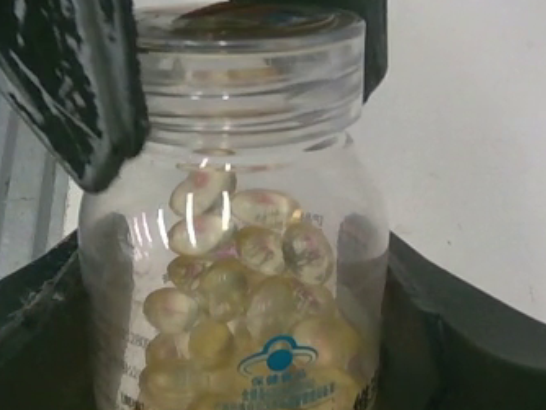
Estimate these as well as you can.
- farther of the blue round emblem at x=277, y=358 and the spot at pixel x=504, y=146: the spot at pixel x=504, y=146
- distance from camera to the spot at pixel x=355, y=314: 100 mm
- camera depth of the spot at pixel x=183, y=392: 95 mm
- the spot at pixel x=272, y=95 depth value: 88 mm
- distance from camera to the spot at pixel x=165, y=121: 88 mm
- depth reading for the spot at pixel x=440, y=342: 82 mm
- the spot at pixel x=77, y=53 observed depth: 71 mm
